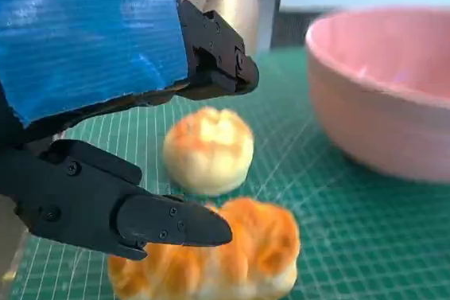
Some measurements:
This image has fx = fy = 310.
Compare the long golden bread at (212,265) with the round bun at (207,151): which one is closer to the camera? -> The long golden bread
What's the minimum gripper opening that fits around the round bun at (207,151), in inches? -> 2.8 inches
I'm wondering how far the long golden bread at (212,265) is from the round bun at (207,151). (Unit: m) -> 0.093 meters
